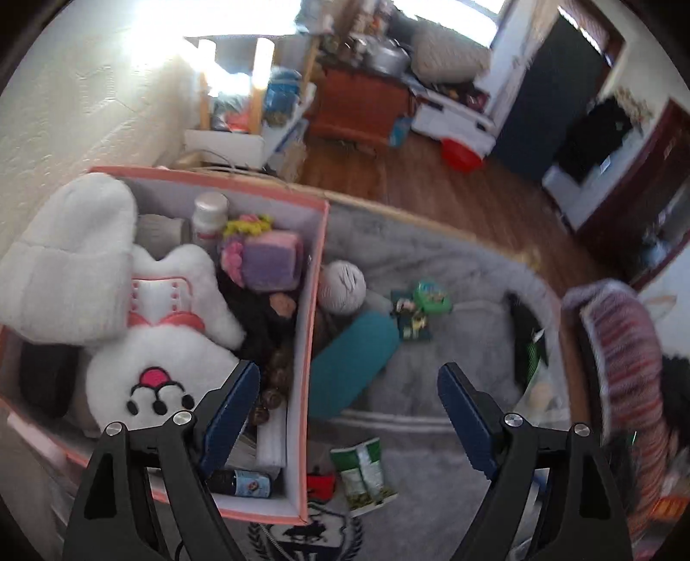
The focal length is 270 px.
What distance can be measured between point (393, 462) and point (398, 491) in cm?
3.9

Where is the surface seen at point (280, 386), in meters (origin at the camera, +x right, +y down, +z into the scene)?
(-0.056, 0.083, 0.217)

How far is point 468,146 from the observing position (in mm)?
1780

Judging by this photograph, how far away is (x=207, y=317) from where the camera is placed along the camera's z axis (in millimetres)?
207

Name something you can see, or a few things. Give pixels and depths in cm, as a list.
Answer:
- green snack packet [367, 474]: 23.7 cm
- teal case [352, 367]: 27.7 cm

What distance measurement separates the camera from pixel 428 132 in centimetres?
174.9

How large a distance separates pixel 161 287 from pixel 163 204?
0.538 feet

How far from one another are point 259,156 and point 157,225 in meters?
0.323

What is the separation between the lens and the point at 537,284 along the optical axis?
1.558 feet

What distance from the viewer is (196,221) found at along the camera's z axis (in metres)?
0.254

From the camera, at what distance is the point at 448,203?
132.9 centimetres

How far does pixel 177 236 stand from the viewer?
0.871 feet

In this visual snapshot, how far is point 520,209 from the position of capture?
165.4 cm

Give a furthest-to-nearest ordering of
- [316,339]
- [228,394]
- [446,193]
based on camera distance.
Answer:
[446,193] → [316,339] → [228,394]

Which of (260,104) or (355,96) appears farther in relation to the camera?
(355,96)

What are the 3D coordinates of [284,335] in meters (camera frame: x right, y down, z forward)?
(-0.059, 0.042, 0.253)

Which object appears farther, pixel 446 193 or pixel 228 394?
pixel 446 193

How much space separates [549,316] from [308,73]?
1.063 m
